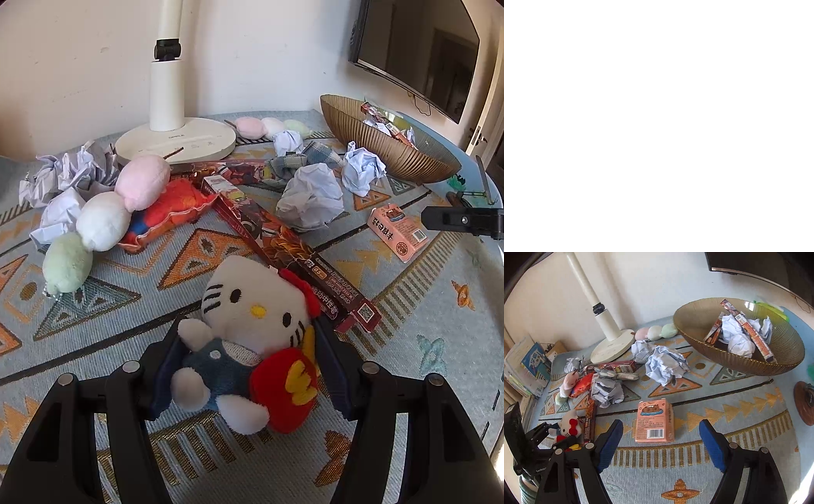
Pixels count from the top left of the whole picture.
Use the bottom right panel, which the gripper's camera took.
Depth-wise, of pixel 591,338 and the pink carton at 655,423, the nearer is the pink carton at 655,423.
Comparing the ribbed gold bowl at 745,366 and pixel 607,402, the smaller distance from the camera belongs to the ribbed gold bowl at 745,366.
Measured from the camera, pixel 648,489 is 0.11 m away.
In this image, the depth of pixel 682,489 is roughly 0.10 m.
